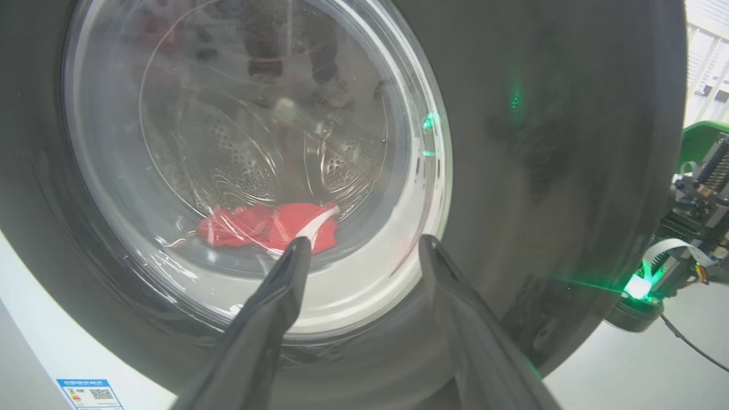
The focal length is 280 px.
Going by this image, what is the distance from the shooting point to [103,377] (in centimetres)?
36.0

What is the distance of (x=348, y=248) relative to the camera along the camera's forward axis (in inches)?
13.00

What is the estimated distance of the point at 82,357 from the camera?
1.099 ft
